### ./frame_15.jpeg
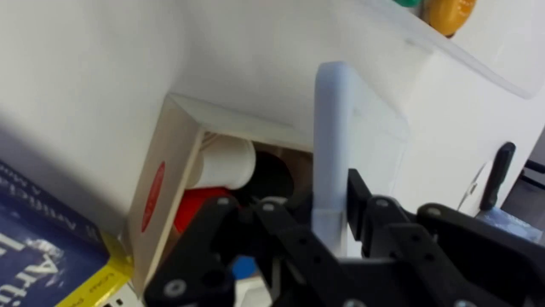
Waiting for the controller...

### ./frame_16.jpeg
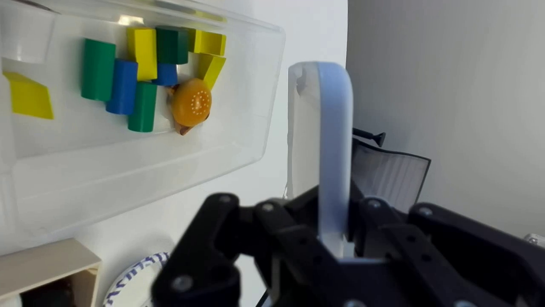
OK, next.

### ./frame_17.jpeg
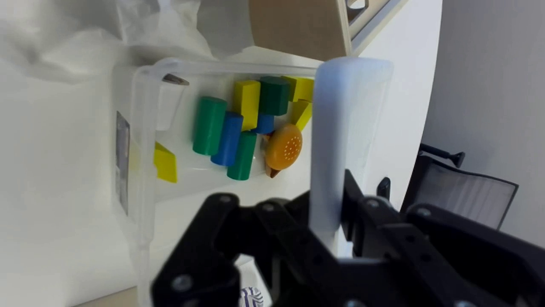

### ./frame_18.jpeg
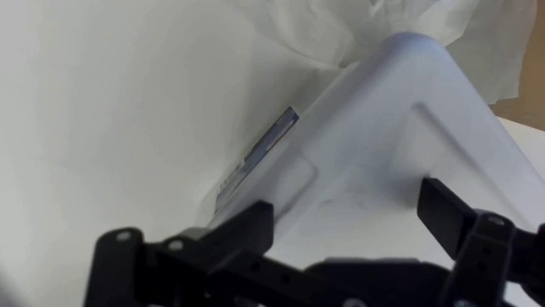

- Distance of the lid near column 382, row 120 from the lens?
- Roughly 13.0 cm.
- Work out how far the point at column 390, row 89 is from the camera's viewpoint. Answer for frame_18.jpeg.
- Roughly 12.4 cm.
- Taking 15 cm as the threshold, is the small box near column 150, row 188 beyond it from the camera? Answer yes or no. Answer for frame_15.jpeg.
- Yes.
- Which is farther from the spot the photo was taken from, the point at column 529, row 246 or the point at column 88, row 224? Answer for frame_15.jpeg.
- The point at column 88, row 224.
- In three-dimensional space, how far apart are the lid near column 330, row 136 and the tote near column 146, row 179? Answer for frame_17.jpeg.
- Roughly 19.2 cm.
